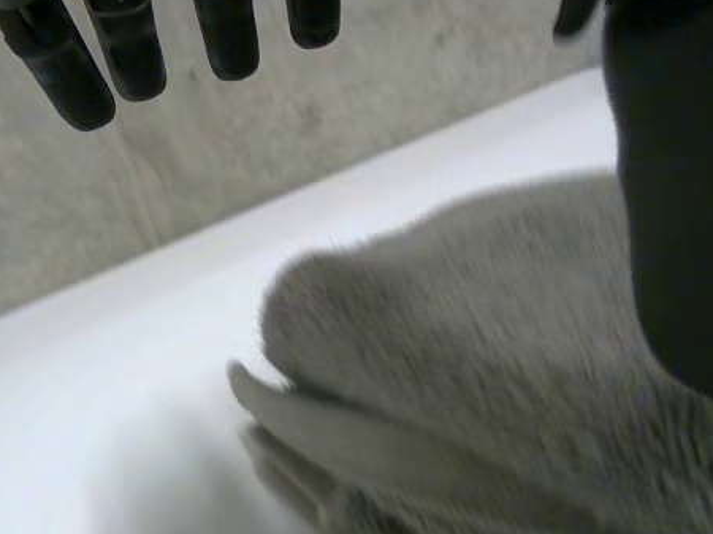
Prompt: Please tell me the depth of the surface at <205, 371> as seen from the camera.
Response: 332 millimeters

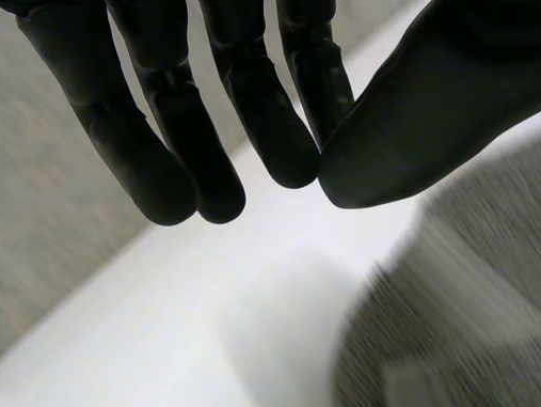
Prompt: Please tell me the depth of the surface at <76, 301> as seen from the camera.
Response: 576 millimeters

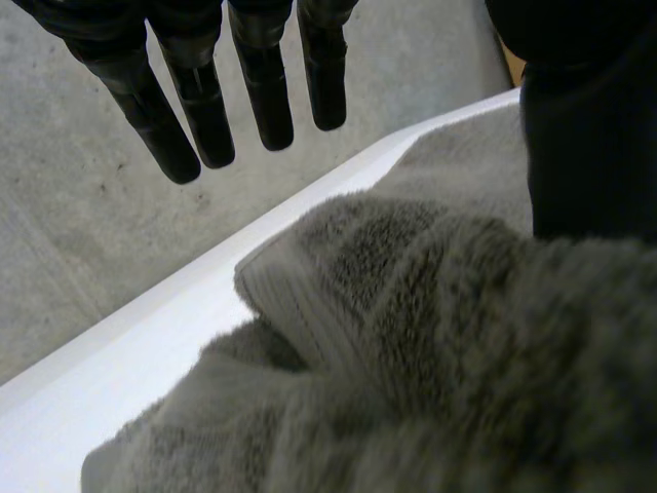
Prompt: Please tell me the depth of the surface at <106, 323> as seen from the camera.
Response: 505 millimeters

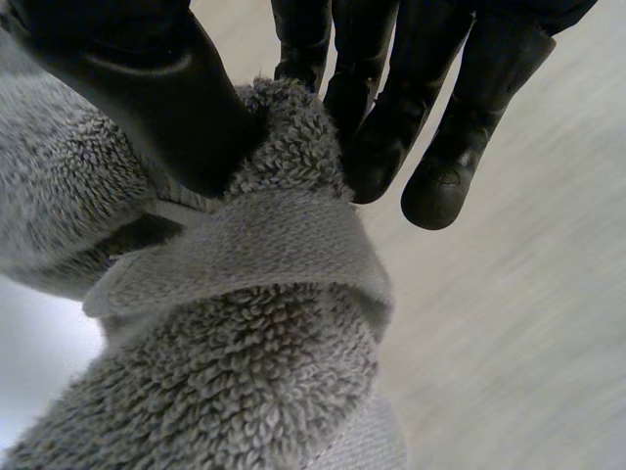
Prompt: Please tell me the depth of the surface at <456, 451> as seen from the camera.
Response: 508 millimeters

